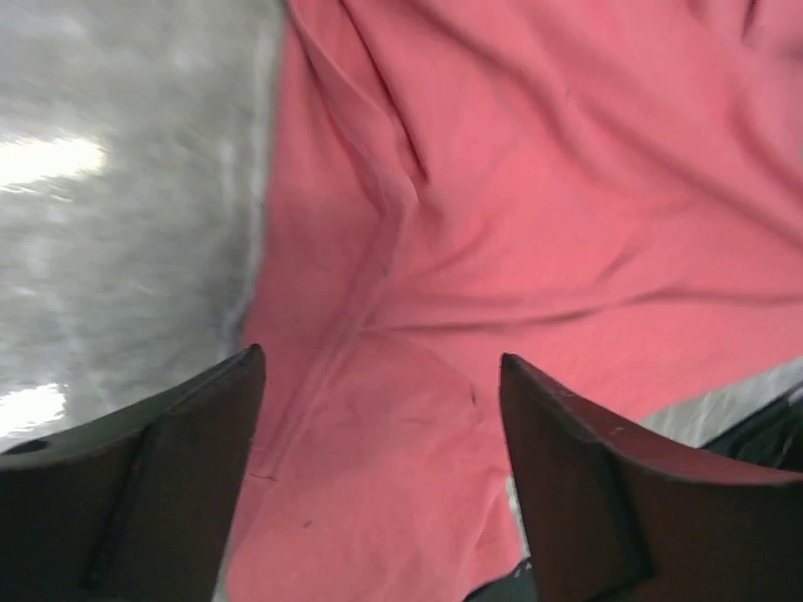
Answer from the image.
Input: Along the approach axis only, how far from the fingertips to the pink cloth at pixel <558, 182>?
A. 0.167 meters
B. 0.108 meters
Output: A. 0.167 meters
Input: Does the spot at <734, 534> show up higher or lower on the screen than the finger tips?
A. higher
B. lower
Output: B. lower
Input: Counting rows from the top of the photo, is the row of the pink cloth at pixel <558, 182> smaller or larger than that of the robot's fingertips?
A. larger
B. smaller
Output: B. smaller
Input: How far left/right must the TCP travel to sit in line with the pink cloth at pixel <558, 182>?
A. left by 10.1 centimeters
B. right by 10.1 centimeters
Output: B. right by 10.1 centimeters
